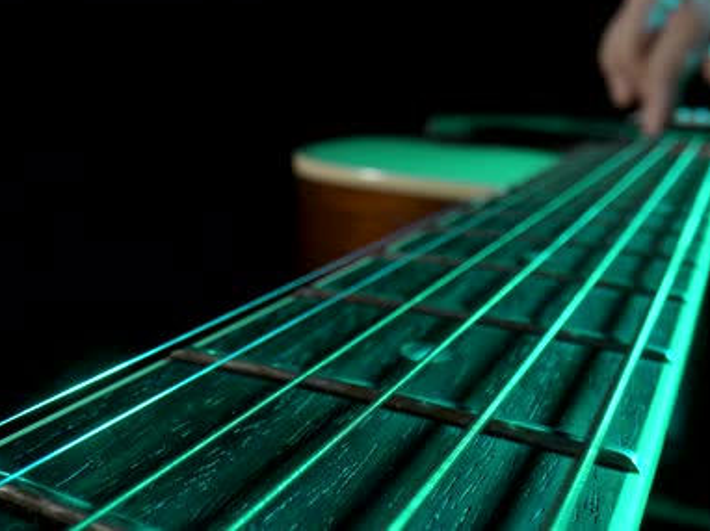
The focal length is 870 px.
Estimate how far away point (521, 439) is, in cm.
8.6
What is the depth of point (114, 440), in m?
0.084
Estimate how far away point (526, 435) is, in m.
0.086
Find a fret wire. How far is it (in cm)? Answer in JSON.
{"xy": [420, 409], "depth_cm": 9.0}
